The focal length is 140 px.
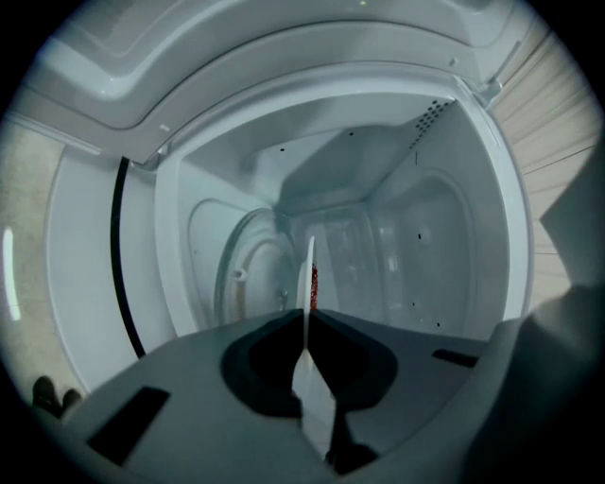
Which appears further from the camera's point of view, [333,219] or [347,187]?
[333,219]

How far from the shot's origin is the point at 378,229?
0.831 ft

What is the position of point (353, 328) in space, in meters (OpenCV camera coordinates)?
(0.028, 0.051, 0.071)

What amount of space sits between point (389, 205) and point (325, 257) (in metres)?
0.16

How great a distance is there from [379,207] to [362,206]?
0.148 ft

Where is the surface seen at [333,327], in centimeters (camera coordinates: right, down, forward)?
(1.7, 5.3, 7.6)

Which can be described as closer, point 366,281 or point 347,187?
point 347,187

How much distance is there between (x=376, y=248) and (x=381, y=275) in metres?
0.06

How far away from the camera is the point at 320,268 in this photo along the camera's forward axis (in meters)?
0.30

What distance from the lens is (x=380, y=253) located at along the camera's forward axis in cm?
26.1

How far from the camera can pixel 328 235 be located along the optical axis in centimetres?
29.4

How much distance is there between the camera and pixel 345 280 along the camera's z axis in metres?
0.29

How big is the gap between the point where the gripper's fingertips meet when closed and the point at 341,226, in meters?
0.20

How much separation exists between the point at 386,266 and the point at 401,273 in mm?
43

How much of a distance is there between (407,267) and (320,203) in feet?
0.60

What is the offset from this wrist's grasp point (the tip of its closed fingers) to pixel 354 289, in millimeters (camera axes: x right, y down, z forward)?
(101, 57, 176)

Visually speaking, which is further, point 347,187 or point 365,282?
point 365,282

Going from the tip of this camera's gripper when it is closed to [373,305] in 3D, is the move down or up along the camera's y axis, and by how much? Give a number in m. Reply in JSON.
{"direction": "down", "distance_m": 0.093}

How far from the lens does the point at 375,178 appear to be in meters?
0.18

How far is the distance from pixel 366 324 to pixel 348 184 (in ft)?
0.61

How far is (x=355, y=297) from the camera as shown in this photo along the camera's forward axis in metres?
0.29

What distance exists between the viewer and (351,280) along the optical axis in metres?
0.29

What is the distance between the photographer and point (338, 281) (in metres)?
0.30

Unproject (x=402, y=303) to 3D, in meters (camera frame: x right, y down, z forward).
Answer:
(0.175, 0.117, 0.211)
